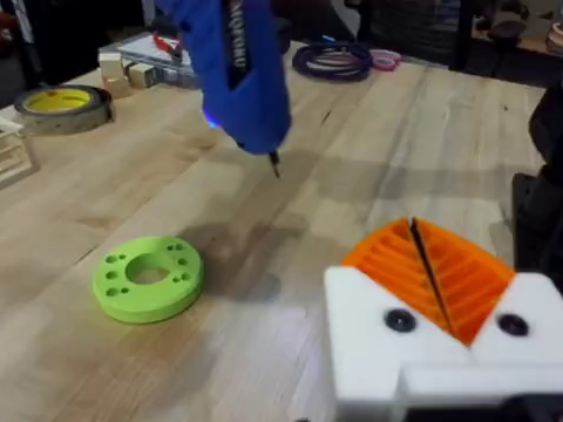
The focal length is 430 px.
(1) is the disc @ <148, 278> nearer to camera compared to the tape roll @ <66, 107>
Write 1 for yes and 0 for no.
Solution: 1
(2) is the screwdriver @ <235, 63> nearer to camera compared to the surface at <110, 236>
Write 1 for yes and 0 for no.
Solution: 1
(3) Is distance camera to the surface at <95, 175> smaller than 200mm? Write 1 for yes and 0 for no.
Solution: 0
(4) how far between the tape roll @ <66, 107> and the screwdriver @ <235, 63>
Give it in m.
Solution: 0.490m
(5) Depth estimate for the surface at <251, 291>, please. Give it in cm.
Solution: 37.4cm
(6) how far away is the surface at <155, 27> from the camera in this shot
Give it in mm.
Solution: 827mm
